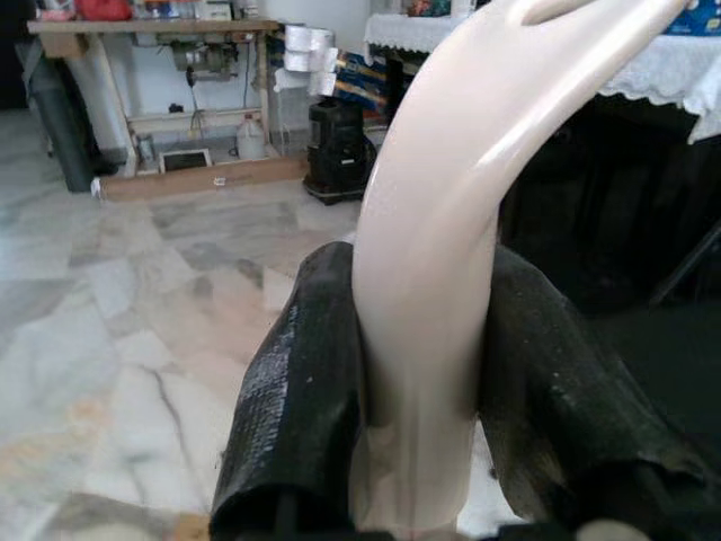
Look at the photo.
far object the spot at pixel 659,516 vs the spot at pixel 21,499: the spot at pixel 21,499
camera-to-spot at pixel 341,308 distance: 68 millimetres
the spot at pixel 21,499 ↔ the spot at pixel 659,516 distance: 1077 millimetres
